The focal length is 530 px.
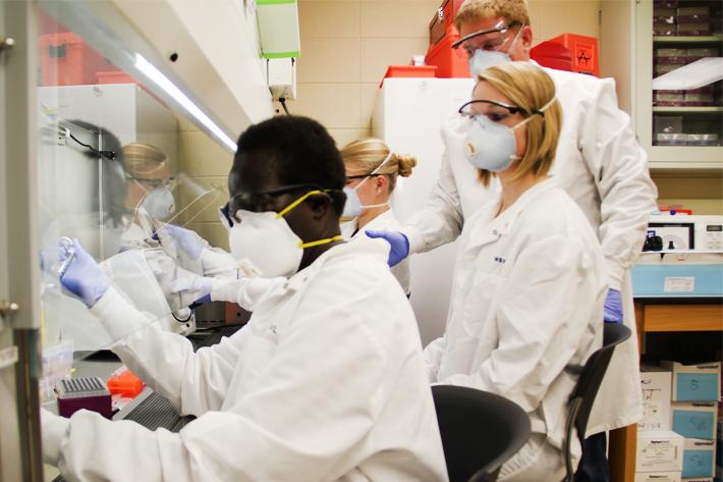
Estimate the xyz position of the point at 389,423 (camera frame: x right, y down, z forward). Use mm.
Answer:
(38, 245, 711)

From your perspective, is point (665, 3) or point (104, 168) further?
point (665, 3)

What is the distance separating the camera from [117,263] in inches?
43.9

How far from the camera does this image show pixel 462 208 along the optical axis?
187cm

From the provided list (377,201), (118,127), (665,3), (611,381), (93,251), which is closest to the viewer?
(93,251)

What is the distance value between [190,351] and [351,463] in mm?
531

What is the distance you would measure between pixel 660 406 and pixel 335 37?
2.66 m

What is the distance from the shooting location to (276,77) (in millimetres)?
2486

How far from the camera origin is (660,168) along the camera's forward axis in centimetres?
303

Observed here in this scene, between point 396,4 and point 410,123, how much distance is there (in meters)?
1.21

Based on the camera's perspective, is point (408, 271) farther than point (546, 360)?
Yes

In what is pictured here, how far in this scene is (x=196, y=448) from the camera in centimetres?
63

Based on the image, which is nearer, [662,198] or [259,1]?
[259,1]

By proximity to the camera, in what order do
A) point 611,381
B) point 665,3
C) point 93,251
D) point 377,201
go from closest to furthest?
1. point 93,251
2. point 611,381
3. point 377,201
4. point 665,3

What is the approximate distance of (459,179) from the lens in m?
1.84

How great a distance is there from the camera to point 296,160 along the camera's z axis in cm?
82

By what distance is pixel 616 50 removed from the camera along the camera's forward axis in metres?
3.14

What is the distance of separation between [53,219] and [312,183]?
36cm

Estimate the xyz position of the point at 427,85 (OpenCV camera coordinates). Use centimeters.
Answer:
(31, -73, 249)

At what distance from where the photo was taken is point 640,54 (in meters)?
2.96

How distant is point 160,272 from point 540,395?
93 centimetres

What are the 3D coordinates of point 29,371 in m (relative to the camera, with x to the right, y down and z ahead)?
(-0.34, 0.13, 0.54)

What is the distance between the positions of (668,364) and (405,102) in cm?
165
